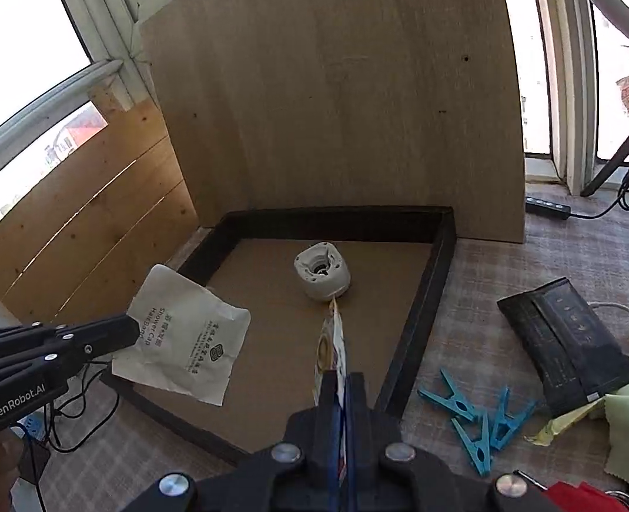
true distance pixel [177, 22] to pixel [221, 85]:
143 millimeters.
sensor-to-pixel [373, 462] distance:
73 millimeters.
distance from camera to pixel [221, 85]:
475 millimeters.
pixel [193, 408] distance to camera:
356 millimeters.
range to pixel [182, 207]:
664 millimeters.
